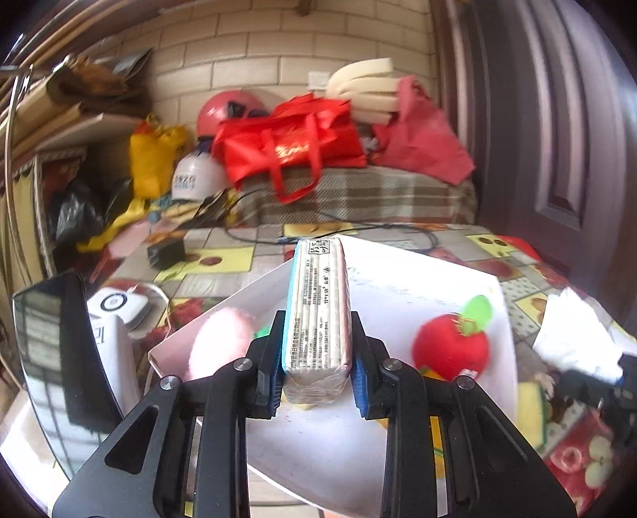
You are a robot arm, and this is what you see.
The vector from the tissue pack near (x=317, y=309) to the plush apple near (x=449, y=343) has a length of 12.4 cm.
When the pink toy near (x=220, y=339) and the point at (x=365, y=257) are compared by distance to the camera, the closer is the pink toy near (x=220, y=339).
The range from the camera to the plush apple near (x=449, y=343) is 15.5 cm.
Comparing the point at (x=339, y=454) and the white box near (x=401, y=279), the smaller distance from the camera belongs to the point at (x=339, y=454).
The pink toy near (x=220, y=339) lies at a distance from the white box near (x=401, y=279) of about 25.4 cm.
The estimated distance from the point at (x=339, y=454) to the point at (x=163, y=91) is 118.2 cm.
